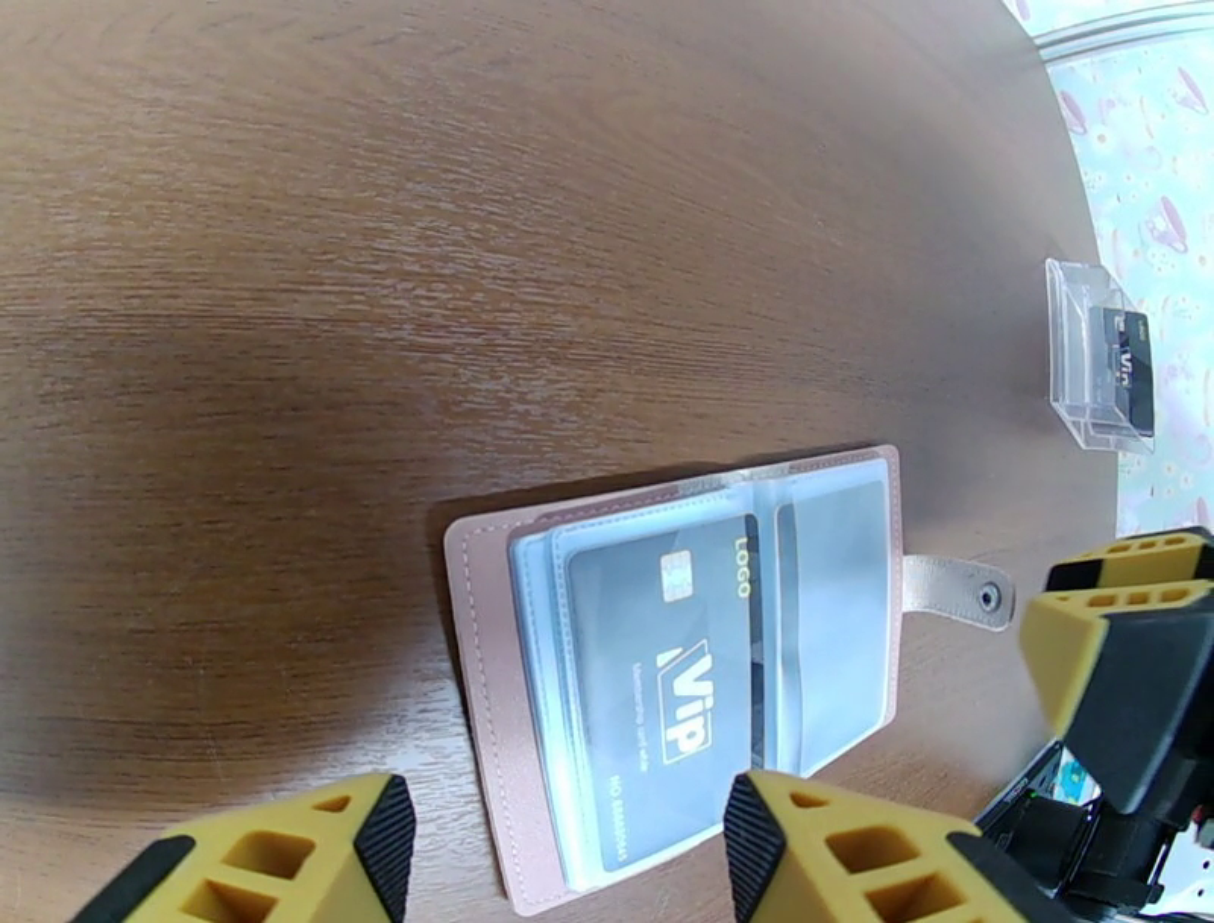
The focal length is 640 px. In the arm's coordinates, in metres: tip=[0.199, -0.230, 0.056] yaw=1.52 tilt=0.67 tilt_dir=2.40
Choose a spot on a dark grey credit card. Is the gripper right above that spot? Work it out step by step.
Dark grey credit card: at (668, 607)
Going straight down, the gripper lands at: (489, 708)
Gap right in the picture ≈ 0.044 m
Gap up in the picture ≈ 0.019 m
Picture right, in the arm's axes = (cos(yaw), sin(yaw)) = (cos(1.52), sin(1.52)) = (0.051, 0.999)
Picture up, in the arm's axes = (-sin(yaw), cos(yaw)) = (-0.999, 0.051)
Move = gap right · picture right + gap up · picture up = 0.044 · (0.051, 0.999) + 0.019 · (-0.999, 0.051) = (-0.017, 0.045) m
New position = tip + move = (0.199, -0.230) + (-0.017, 0.045) = (0.182, -0.185) m
Length of the move = √((-0.017)² + 0.045²) = 0.048 m
Lined up (within 0.02 m)? 0.048 ≥ 0.02, so no
